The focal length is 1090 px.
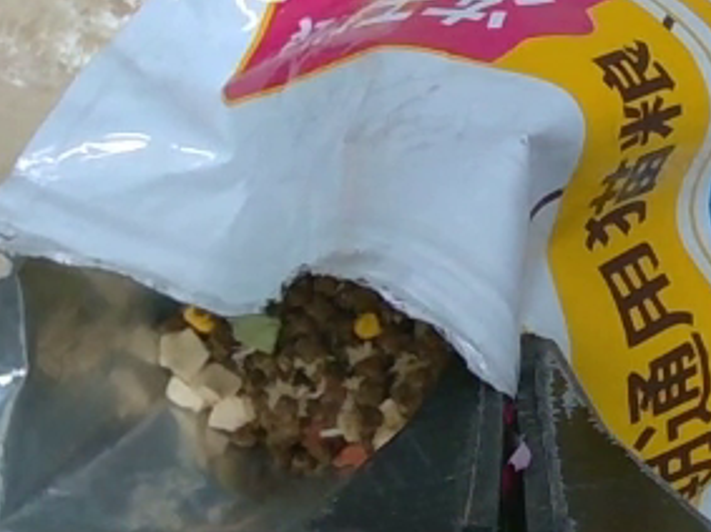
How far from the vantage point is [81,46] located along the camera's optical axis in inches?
17.23

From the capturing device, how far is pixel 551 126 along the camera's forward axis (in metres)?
0.157

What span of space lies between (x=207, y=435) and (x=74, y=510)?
0.045 metres

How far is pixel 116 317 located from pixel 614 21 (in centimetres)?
19.4

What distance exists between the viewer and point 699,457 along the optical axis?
18.0 cm

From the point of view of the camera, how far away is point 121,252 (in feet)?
0.646

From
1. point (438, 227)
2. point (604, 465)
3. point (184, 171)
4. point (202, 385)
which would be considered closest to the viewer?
point (604, 465)

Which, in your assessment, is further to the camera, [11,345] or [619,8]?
[11,345]

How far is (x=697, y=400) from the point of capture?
179mm

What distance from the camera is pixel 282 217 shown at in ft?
0.601

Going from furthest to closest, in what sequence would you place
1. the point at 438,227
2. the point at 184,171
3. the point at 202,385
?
the point at 202,385 > the point at 184,171 > the point at 438,227

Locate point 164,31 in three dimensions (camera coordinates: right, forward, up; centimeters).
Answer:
(-3.8, 23.1, 4.8)

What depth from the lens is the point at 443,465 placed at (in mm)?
98

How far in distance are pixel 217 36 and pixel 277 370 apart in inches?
5.01

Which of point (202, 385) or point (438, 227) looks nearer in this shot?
point (438, 227)

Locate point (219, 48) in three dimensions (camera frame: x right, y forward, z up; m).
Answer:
(-0.026, 0.224, 0.044)

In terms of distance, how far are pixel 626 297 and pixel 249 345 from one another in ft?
0.560

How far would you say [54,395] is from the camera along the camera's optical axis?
1.008 ft

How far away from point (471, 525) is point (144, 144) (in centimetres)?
14.4

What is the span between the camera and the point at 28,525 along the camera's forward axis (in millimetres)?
308

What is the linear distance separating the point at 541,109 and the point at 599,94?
0.012 metres

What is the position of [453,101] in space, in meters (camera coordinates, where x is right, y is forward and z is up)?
(0.015, 0.160, 0.024)
